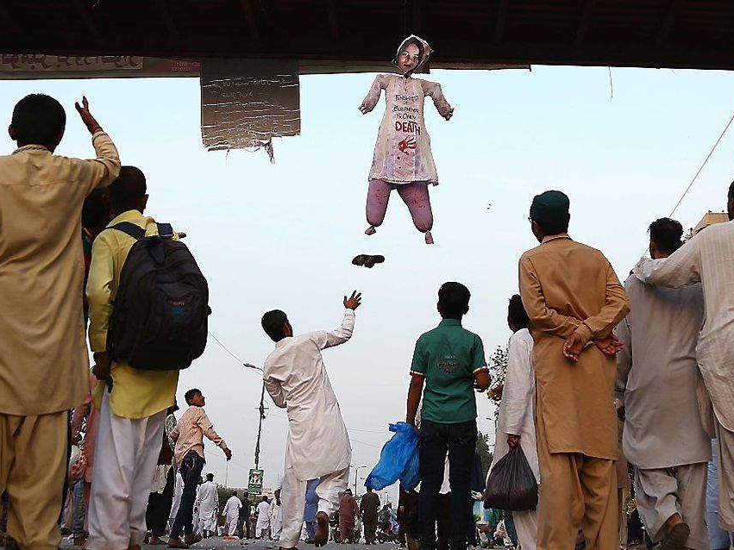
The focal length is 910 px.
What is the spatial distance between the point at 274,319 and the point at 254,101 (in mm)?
1967

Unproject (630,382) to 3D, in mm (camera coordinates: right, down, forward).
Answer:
(1763, 720, 6036)

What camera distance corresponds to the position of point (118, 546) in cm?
499

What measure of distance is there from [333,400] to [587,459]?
10.3ft

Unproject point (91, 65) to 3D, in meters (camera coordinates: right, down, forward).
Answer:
(-2.56, -1.96, 8.48)

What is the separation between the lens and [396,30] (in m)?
7.59

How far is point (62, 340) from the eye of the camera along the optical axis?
14.7 ft

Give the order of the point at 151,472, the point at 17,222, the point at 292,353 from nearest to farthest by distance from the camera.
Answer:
the point at 17,222 < the point at 151,472 < the point at 292,353

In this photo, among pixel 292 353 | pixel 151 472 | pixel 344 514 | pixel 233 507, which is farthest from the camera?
pixel 233 507

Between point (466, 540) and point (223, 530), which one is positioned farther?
point (223, 530)

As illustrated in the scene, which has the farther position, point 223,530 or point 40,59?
point 223,530

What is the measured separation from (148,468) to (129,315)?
94 cm

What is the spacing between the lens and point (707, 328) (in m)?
5.44

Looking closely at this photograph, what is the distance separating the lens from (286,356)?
7.84 m

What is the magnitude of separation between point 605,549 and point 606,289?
1.53 metres

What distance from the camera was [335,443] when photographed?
772cm

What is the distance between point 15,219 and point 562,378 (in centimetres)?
309

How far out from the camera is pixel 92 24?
24.0ft

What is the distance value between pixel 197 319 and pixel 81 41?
348 cm

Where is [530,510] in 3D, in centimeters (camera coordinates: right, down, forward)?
(115, 166, 633)

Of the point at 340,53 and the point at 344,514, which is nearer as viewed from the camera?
the point at 340,53

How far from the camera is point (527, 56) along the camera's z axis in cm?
750

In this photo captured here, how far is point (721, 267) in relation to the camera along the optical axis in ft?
17.7
